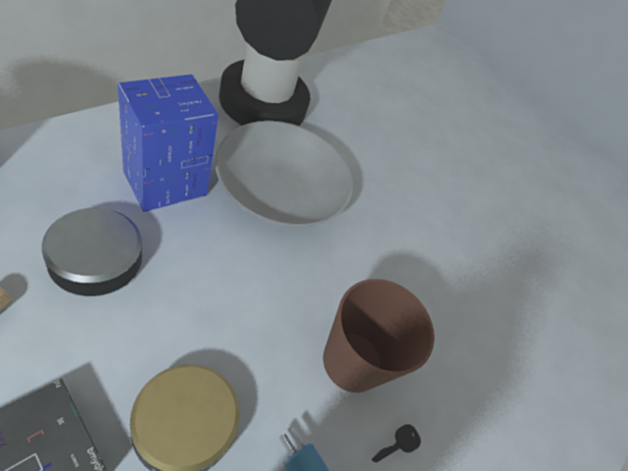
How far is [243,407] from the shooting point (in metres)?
0.42

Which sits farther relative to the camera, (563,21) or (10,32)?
(563,21)

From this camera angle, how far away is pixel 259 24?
20.85 inches

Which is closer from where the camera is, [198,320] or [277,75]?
[198,320]

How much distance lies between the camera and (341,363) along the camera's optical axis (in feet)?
1.37

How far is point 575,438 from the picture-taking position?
49.8 centimetres

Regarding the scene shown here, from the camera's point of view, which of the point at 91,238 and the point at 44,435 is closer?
the point at 44,435

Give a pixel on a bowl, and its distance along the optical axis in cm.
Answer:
[283,174], 60.2 cm

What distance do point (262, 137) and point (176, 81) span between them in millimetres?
156

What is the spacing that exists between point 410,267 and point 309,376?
0.643ft

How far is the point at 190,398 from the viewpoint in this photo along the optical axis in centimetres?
38.3

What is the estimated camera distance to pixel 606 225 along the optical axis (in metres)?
0.74

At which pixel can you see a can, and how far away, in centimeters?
[92,251], 43.4 centimeters

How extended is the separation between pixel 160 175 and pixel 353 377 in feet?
0.91

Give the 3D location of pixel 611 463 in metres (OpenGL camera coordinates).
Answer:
(0.318, -0.244, -0.492)

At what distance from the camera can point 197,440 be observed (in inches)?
14.42

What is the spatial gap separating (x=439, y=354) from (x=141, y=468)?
31.4cm

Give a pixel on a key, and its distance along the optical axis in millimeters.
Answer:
(401, 442), 441 millimeters

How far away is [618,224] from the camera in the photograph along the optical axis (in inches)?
29.46

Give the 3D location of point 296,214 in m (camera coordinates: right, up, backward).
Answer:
(-0.021, 0.026, -0.568)
